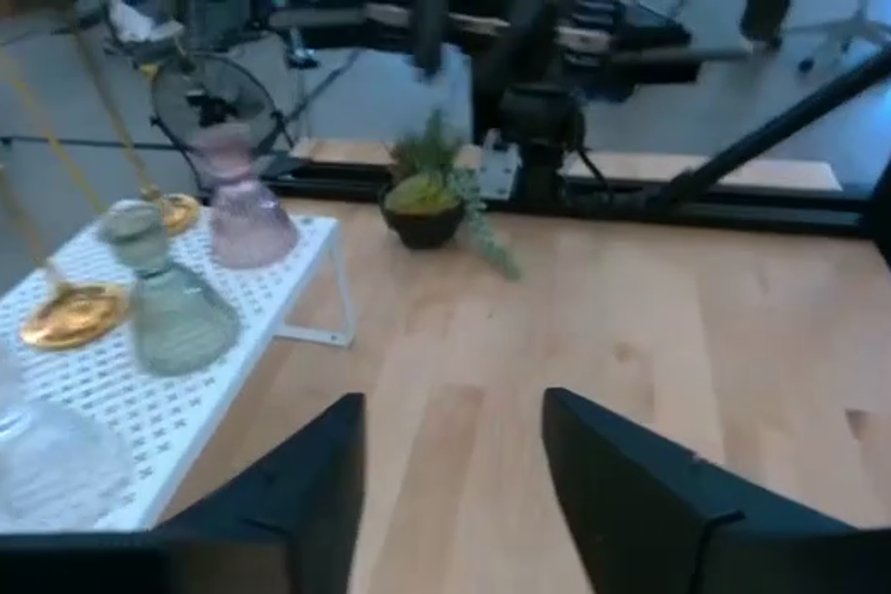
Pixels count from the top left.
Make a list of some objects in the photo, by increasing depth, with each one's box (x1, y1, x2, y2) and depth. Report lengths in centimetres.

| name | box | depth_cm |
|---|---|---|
| clear glass vase | [99, 201, 241, 376] | 32.7 |
| pink glass vase | [191, 123, 299, 268] | 40.2 |
| white perforated metal stand | [278, 227, 357, 348] | 45.9 |
| gold candlestick holder | [58, 5, 200, 236] | 46.8 |
| potted succulent plant | [381, 109, 521, 280] | 60.2 |

